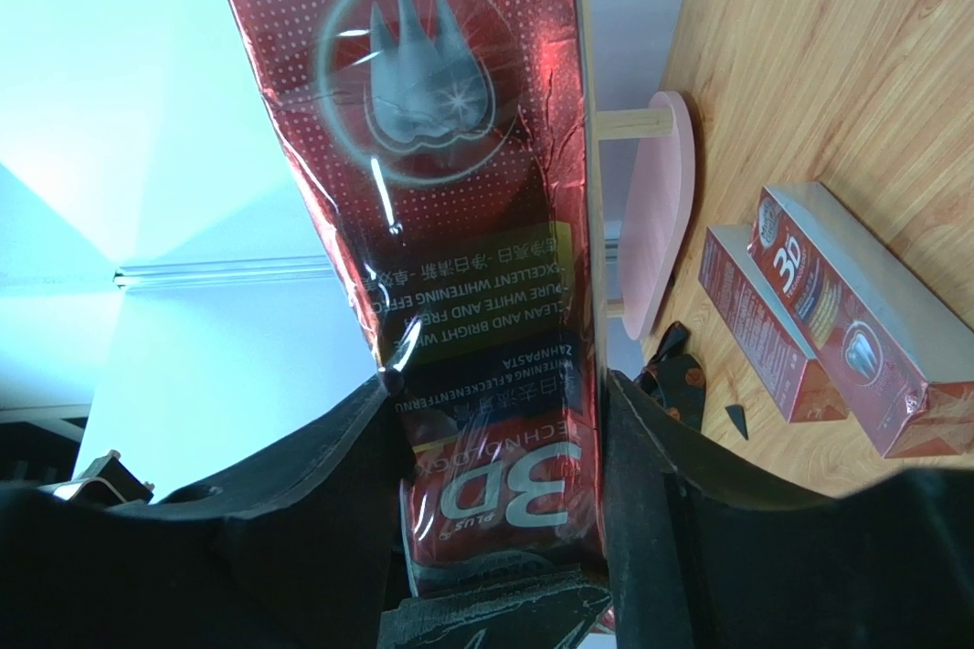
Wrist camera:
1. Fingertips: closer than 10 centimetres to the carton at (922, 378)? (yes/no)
No.
